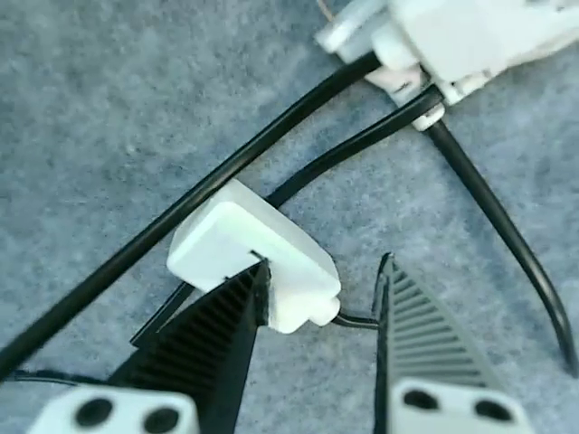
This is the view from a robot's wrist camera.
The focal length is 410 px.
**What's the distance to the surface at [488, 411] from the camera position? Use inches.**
Approximately 3.0 in.

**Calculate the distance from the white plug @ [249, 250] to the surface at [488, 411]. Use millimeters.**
Approximately 85 mm.

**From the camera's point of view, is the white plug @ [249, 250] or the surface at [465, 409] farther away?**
The white plug @ [249, 250].

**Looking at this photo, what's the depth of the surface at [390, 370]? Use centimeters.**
Approximately 8.4 cm.

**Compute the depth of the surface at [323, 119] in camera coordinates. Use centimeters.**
Approximately 14.2 cm.

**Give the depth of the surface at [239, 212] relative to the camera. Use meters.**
Approximately 0.132 m.

